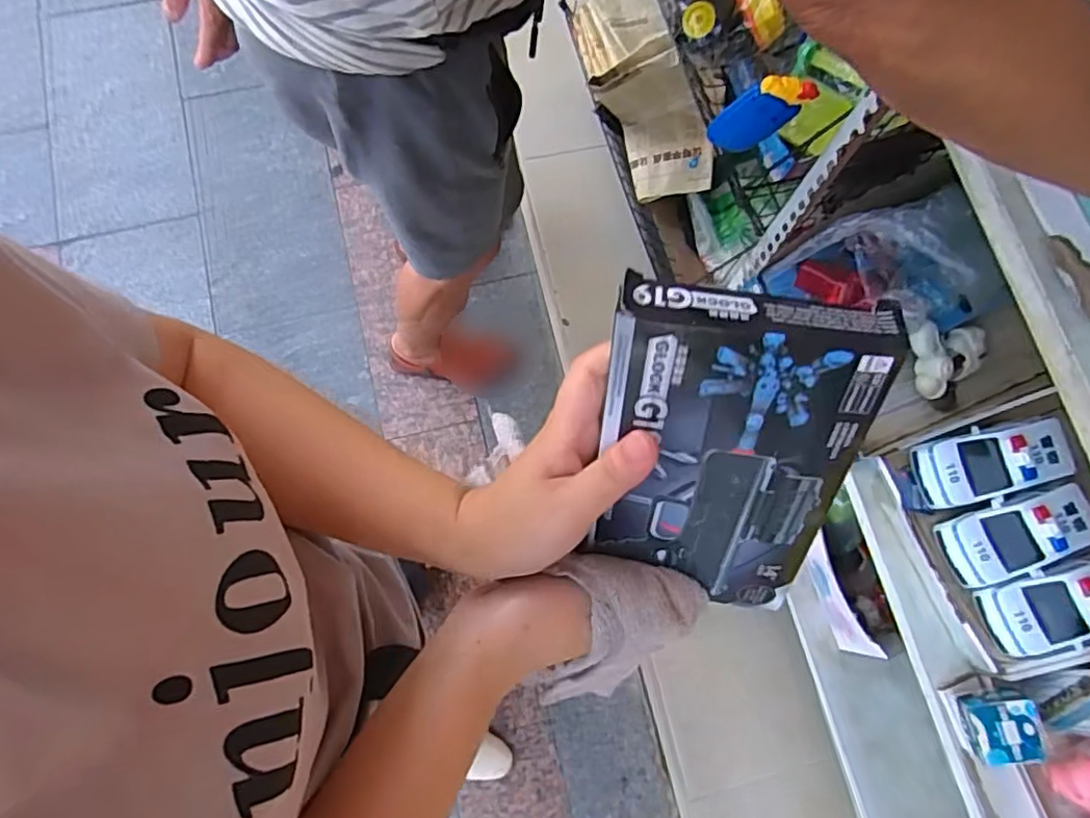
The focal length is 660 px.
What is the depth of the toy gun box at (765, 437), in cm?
30.6
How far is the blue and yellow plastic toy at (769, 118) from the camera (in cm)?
71.8
